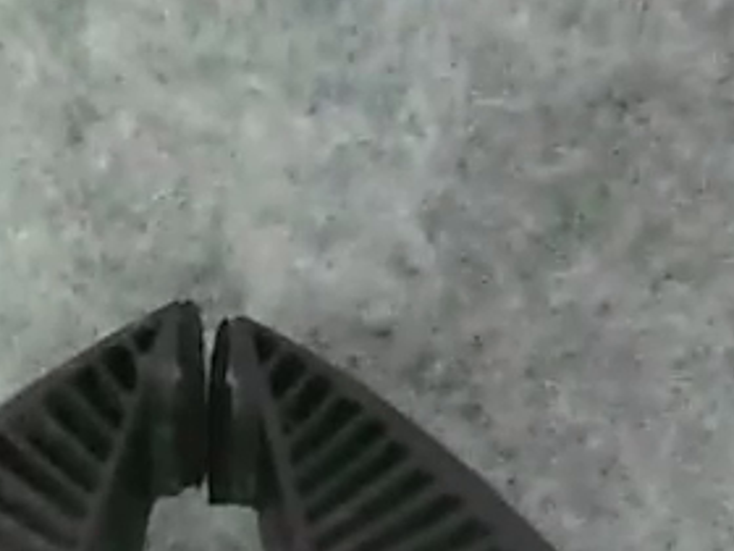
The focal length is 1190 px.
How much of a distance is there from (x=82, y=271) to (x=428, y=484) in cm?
4.8

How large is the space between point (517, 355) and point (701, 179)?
3.3 centimetres

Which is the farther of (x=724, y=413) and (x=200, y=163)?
(x=724, y=413)

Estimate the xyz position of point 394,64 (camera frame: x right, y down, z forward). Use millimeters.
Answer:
(3, -25, 141)

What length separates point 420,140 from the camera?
142 millimetres

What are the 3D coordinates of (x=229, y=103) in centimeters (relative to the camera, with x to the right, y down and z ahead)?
(-1.6, -2.0, 13.5)

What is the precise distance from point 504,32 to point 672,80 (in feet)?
0.07

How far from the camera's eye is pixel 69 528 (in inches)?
3.80

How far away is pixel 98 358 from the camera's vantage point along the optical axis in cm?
11.5

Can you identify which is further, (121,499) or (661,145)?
(661,145)

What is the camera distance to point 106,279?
0.433 feet

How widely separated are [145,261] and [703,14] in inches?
3.03

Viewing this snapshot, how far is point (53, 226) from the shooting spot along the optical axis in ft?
0.43

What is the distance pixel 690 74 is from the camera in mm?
153

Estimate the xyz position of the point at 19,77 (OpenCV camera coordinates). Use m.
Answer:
(-0.038, -0.022, 0.128)

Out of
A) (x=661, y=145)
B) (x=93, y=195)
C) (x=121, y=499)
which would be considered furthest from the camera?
(x=661, y=145)

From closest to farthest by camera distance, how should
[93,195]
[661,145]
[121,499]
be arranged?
[121,499] < [93,195] < [661,145]

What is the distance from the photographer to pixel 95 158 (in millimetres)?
131

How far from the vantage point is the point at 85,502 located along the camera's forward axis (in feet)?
0.33

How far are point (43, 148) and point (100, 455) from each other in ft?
0.13

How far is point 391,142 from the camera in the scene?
14.1cm
